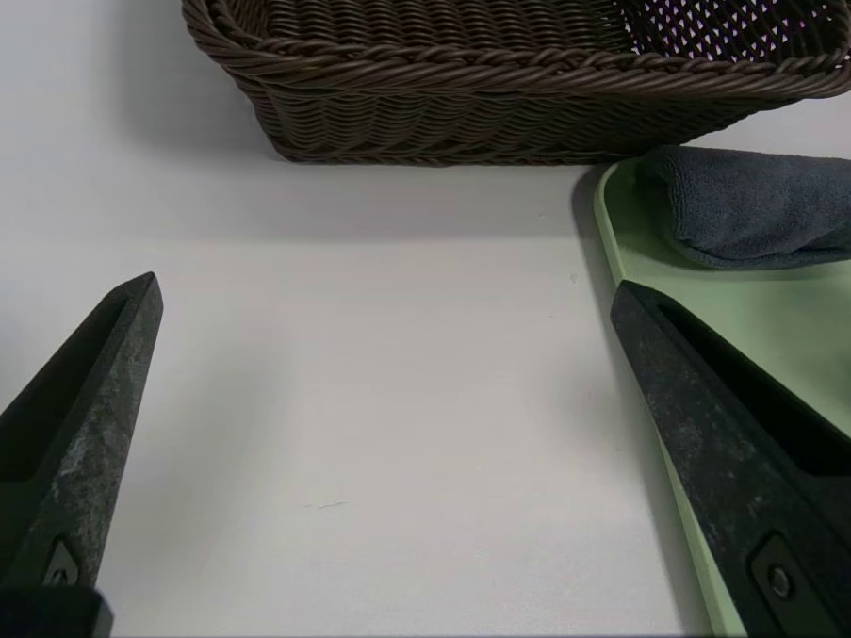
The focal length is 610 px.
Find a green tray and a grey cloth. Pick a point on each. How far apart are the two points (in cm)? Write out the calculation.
Green tray: at (817, 319), depth ≈ 31.3 cm
Grey cloth: at (763, 211), depth ≈ 28.5 cm
Difference in the image plane ≈ 7.0 cm
Depth difference = 31.3 − 28.5 = 2.8 cm
Straight-line distance = √(difference in the image plane² + depth difference²) = √(7.0² + 2.8²) = 7.5 cm
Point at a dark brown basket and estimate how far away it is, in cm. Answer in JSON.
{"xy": [399, 68], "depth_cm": 22.7}
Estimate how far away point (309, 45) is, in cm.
22.8
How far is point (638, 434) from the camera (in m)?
0.28
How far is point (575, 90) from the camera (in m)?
0.24
